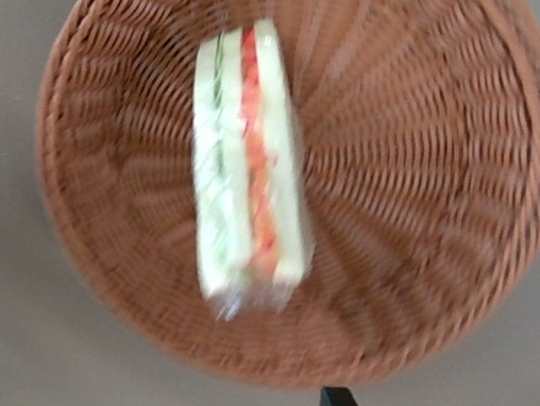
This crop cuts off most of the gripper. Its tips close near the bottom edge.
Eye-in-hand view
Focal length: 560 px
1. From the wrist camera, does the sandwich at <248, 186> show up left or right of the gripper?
Looks like right.
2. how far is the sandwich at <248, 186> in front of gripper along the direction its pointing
12.1 cm forward.
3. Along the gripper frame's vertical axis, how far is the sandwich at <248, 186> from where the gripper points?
You'd move 4.7 cm up.
